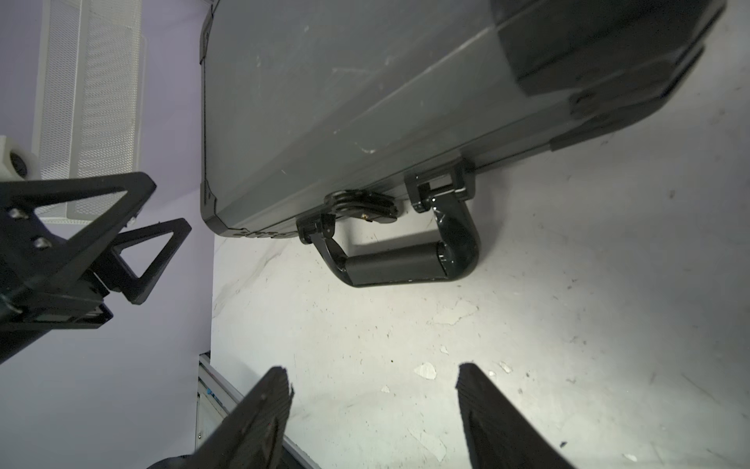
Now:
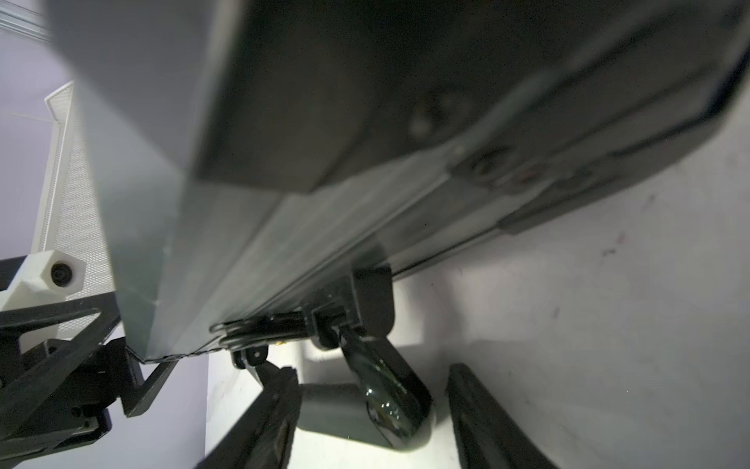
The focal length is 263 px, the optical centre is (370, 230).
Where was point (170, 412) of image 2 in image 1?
[174, 313]
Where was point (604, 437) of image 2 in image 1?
[577, 243]
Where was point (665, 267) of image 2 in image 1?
[623, 160]
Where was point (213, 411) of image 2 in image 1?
[223, 308]
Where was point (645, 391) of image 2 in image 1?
[601, 218]
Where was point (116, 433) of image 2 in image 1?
[125, 325]
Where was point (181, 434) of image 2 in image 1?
[184, 333]
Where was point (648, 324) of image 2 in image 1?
[609, 187]
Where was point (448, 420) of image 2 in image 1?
[484, 257]
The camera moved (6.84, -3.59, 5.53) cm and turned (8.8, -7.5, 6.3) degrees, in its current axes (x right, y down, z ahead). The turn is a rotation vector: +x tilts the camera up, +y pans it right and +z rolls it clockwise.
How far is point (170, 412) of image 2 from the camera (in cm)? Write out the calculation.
Match in image 1: (174, 313)
Lens distortion: small, but non-square pixels can throw off triangulation
Depth: about 48.0 cm
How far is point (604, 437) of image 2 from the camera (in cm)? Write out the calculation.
Match in image 1: (577, 243)
Lens distortion: small, but non-square pixels can throw off triangulation
Depth: about 6.7 cm
